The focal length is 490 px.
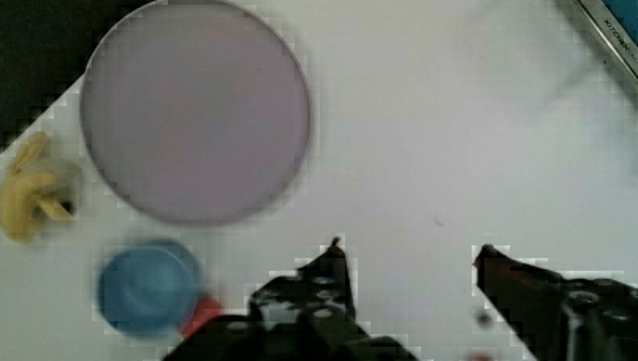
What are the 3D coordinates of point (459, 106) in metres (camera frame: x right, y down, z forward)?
(0.156, -0.081, 0.539)

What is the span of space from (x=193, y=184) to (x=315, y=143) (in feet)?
0.453

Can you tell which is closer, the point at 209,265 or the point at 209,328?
the point at 209,328

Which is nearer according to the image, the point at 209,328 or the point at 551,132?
the point at 209,328

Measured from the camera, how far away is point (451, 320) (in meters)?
0.527

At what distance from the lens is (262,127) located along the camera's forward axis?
0.526m

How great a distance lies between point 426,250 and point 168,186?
286 millimetres

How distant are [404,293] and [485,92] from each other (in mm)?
238

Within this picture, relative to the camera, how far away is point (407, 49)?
54.0 cm

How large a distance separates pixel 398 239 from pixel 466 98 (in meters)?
0.173

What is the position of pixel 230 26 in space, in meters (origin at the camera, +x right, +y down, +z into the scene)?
(-0.095, -0.165, 0.522)

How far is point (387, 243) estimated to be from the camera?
1.744 feet

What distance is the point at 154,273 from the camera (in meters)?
0.523

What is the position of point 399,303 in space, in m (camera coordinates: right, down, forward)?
(0.087, 0.132, 0.528)

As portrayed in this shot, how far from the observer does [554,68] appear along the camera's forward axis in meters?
0.540

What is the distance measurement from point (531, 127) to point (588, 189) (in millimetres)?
91

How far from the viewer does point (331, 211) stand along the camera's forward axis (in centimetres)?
53.3

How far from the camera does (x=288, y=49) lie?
53.2cm

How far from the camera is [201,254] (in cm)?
53.0

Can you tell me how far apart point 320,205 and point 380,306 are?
12.7 cm
